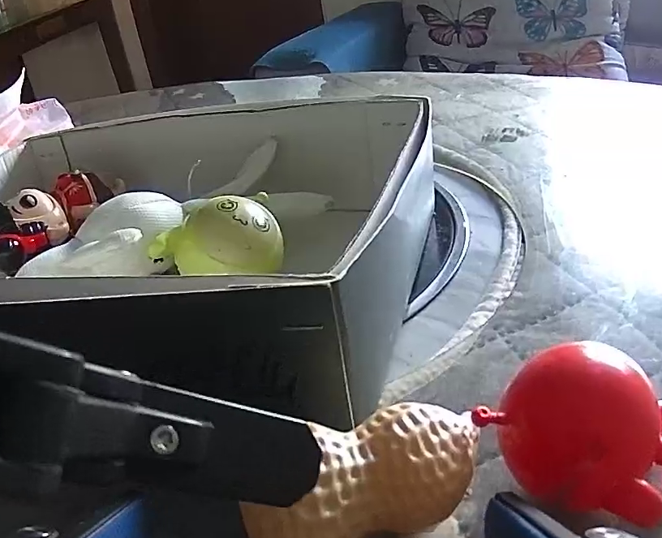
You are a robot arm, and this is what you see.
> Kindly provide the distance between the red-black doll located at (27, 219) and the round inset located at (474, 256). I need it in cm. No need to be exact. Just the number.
24
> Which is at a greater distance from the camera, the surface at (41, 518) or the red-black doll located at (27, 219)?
red-black doll located at (27, 219)
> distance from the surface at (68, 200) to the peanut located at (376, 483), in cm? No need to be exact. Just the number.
27
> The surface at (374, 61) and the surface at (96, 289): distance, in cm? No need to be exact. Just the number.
143
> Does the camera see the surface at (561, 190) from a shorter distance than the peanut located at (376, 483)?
no
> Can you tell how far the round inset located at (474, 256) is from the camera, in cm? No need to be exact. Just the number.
30
